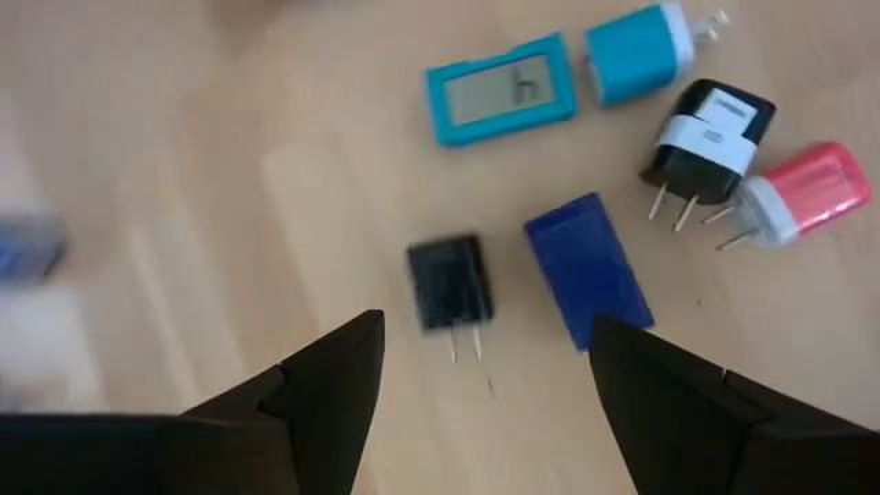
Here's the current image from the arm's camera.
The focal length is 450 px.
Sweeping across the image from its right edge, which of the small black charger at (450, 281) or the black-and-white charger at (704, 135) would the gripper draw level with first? the black-and-white charger
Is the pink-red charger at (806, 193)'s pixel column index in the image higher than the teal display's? yes
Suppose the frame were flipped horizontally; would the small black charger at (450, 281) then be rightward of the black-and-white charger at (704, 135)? yes
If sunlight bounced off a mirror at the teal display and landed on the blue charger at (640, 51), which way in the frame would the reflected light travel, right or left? right
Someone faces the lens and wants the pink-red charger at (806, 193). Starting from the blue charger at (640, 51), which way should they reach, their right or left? left
